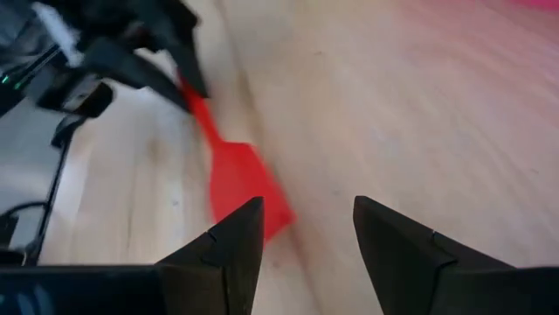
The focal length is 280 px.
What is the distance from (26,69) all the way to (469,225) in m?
0.716

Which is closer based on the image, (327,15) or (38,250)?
(327,15)

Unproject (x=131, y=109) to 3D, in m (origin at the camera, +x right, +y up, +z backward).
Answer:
(-0.155, 0.051, -0.292)

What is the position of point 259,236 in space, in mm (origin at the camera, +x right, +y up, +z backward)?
(-7, -26, -93)

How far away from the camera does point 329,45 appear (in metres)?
0.192

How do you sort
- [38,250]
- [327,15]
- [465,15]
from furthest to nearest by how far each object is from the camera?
[38,250] > [327,15] > [465,15]

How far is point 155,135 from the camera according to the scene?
0.801ft

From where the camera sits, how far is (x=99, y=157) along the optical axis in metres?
0.276

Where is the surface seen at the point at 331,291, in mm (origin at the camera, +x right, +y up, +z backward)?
(21, -56, -119)

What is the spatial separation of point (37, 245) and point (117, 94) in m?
0.174

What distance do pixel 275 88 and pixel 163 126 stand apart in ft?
0.363

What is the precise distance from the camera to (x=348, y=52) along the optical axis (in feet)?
0.591

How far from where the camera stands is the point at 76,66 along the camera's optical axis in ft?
0.697

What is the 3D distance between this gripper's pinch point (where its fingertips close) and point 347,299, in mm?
42

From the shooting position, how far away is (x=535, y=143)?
10.9cm

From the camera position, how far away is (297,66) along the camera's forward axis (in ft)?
0.649

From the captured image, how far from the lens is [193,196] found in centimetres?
18.6

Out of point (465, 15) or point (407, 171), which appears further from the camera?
point (465, 15)

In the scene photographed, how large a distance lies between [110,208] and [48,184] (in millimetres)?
141

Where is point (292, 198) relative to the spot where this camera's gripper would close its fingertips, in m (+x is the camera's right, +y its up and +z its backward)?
(-0.005, -0.002, -0.040)

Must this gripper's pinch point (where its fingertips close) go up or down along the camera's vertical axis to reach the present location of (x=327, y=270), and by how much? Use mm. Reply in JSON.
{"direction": "down", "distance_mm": 30}

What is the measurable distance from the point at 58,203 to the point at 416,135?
0.317 metres

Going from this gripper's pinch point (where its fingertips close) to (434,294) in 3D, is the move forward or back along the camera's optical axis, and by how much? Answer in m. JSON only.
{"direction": "back", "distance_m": 0.050}

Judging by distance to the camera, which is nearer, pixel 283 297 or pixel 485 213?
pixel 485 213

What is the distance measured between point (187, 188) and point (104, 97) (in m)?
0.136

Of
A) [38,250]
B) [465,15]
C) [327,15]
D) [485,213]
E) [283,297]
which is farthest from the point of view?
[38,250]

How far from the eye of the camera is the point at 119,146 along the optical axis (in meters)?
0.266
